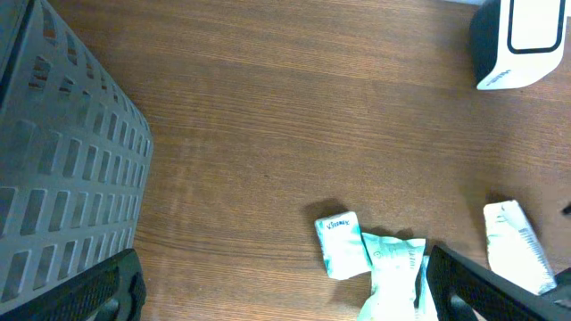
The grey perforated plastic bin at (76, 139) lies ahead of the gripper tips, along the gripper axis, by 5 inches.
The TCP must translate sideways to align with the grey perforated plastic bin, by 6 inches left.
